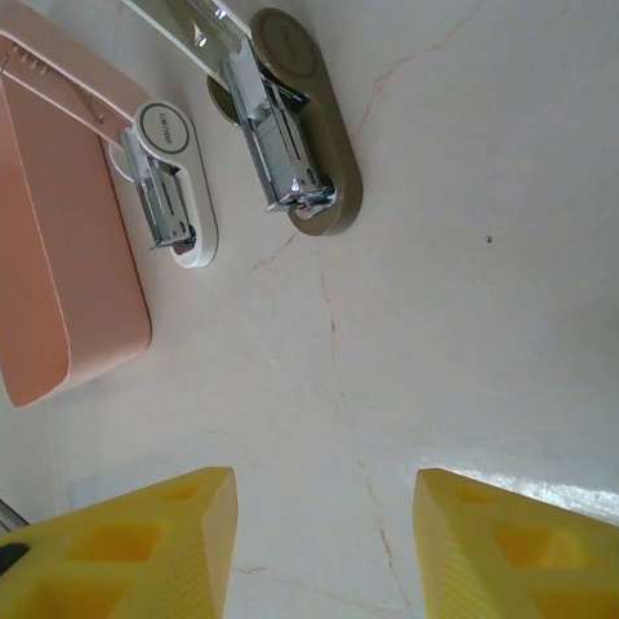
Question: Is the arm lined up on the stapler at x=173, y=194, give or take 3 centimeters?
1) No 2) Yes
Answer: 1

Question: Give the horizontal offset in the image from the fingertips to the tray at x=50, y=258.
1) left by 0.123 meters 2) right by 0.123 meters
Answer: 1

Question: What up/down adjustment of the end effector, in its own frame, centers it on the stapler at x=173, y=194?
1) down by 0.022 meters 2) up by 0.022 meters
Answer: 2

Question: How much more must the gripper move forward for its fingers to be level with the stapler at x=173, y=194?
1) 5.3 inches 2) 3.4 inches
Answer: 1

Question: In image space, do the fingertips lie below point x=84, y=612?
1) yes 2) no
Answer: 2

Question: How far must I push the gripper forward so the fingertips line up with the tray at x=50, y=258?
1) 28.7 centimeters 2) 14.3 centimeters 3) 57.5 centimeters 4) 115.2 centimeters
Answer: 2

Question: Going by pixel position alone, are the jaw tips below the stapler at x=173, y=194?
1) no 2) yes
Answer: 2

